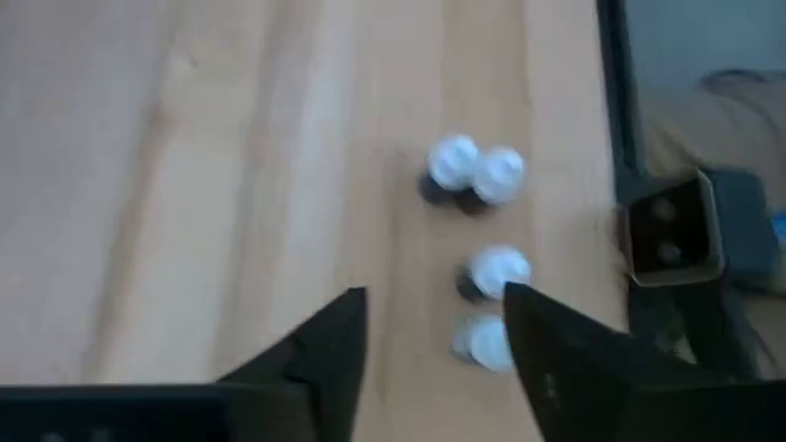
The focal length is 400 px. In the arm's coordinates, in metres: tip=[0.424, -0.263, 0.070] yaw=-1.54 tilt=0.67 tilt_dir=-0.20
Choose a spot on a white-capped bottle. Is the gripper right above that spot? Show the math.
White-capped bottle: pixel (446, 178)
Going straight down, the gripper lands at: (391, 315)
Gap right in the image ≈ 0.016 m
Gap up in the image ≈ 0.050 m
Image right, in the arm's axes = (cos(yaw), sin(yaw)) = (cos(-1.54), sin(-1.54)) = (0.031, -1.000)
Image up, in the arm's axes = (-sin(yaw), cos(yaw)) = (1.000, 0.031)
Move = gap right · image right + gap up · image up = 0.016 · (0.031, -1.000) + 0.050 · (1.000, 0.031) = (0.050, -0.014) m
New position = tip + move = (0.424, -0.263) + (0.050, -0.014) = (0.474, -0.277) m
Distance to move = √(0.050² + (-0.014)²) = 0.052 m
Lined up (within 0.02 m)? 0.052 ≥ 0.02, so no
